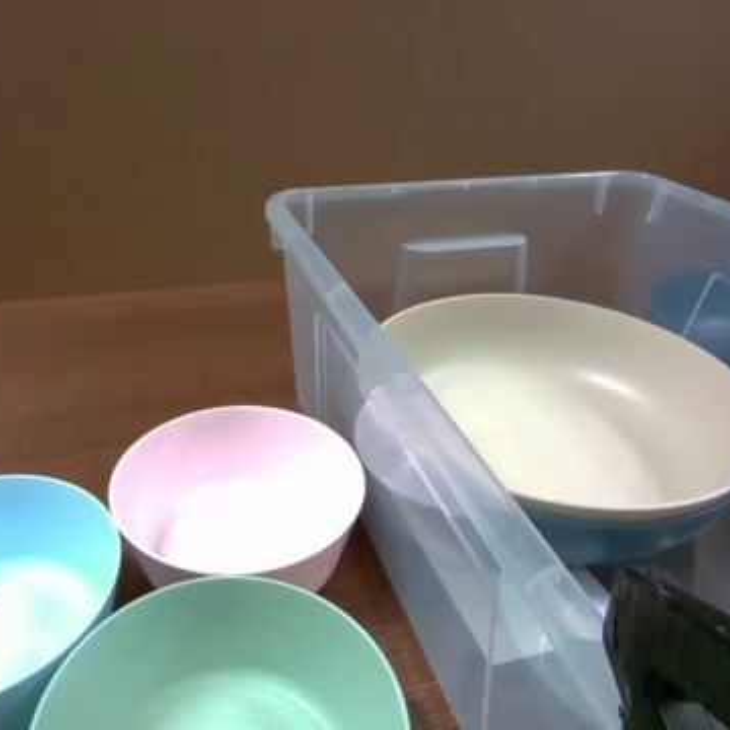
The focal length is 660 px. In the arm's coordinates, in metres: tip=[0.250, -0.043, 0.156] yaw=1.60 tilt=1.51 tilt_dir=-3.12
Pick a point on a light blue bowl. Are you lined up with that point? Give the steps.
Light blue bowl: at (21, 528)
Where the gripper would land if lowered straight down: below the image
Gap right in the image ≈ -0.130 m
Gap up in the image ≈ 0.168 m
Image right, in the arm's axes = (cos(yaw), sin(yaw)) = (cos(1.60), sin(1.60)) = (-0.029, 1.000)
Image up, in the arm's axes = (-sin(yaw), cos(yaw)) = (-1.000, -0.029)
Move = gap right × image right + gap up × image up = -0.130 × (-0.029, 1.000) + 0.168 × (-1.000, -0.029) = (-0.164, -0.135) m
Goal = tip + move = (0.250, -0.043) + (-0.164, -0.135) = (0.086, -0.178) m
Length of the move = √((-0.164)² + (-0.135)²) = 0.212 m
Lined up (within 0.02 m)? 0.212 ≥ 0.02, so no
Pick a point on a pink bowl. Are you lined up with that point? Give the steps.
Pink bowl: at (238, 485)
Where the gripper would land if lowered straight down: below the image
Gap right in the image ≈ -0.030 m
Gap up in the image ≈ 0.214 m
Image right, in the arm's axes = (cos(yaw), sin(yaw)) = (cos(1.60), sin(1.60)) = (-0.029, 1.000)
Image up, in the arm's axes = (-sin(yaw), cos(yaw)) = (-1.000, -0.029)
Move = gap right × image right + gap up × image up = -0.030 × (-0.029, 1.000) + 0.214 × (-1.000, -0.029) = (-0.213, -0.036) m
Goal = tip + move = (0.250, -0.043) + (-0.213, -0.036) = (0.037, -0.079) m
Length of the move = √((-0.213)² + (-0.036)²) = 0.216 m
Lined up (within 0.02 m)? 0.216 ≥ 0.02, so no
